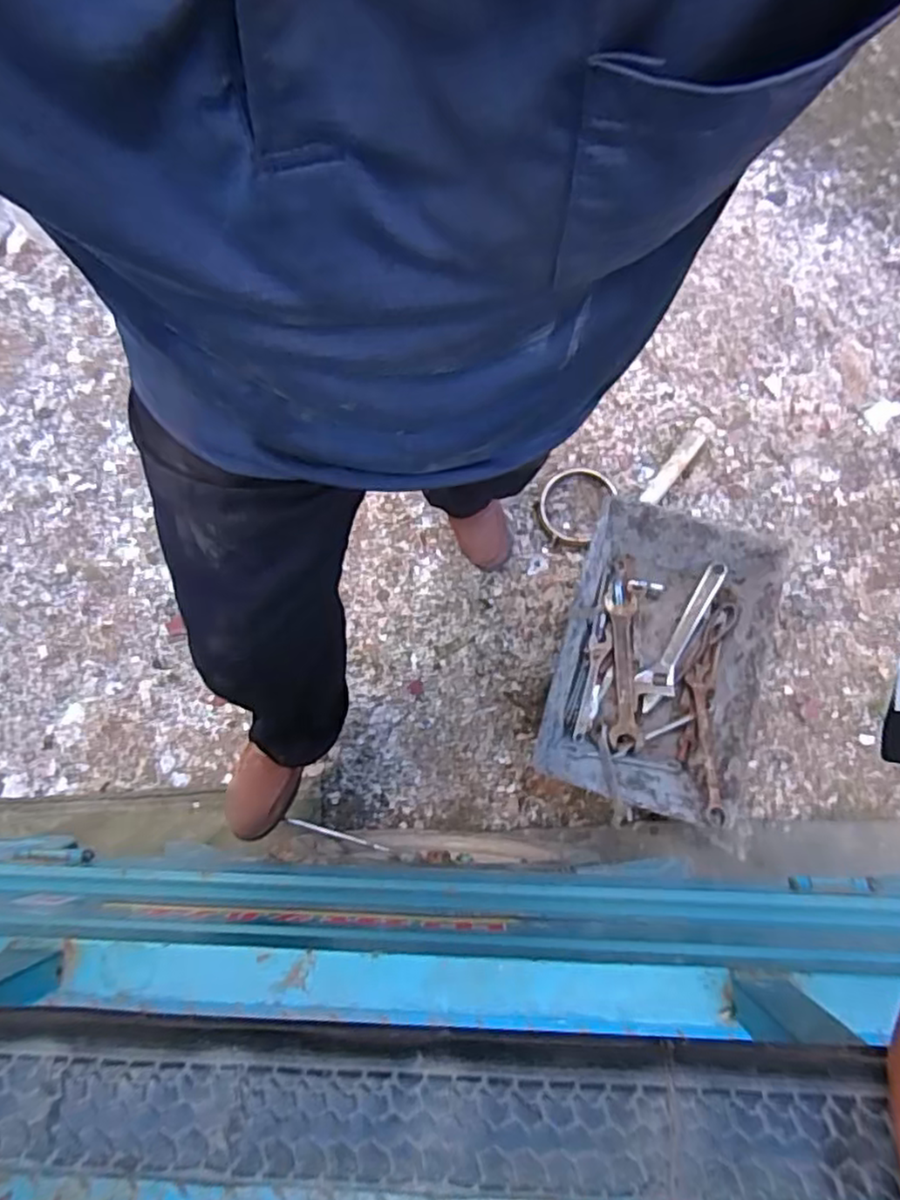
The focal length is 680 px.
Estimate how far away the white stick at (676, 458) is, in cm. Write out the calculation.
Edge pixels: (709, 420), (645, 503)
True size ≈ 19.6 cm
Size in the image = sqrt((709 - 645)^2 + (503 - 420)^2) = 105 px
Distance = focal length * true size / size in the image = 680 * 19.6 / 105 = 126.9 cm
